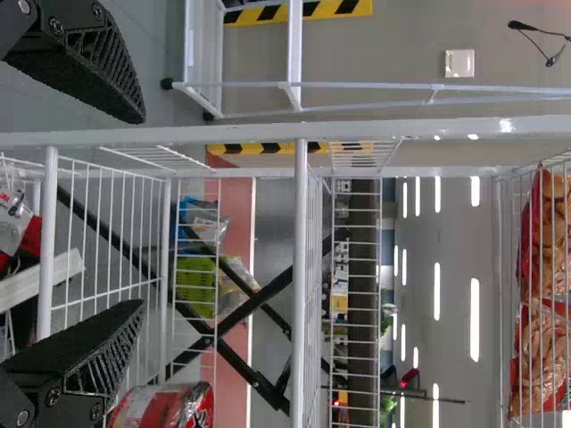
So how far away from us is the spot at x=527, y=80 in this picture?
I'd estimate 4.8 ft.

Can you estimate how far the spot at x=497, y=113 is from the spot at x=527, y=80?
~0.6 ft

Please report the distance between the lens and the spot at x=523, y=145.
Roughly 4.8 ft.

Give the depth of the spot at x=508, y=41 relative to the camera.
I'd say 4.9 ft.

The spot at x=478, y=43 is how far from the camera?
Close to 5.0 ft.

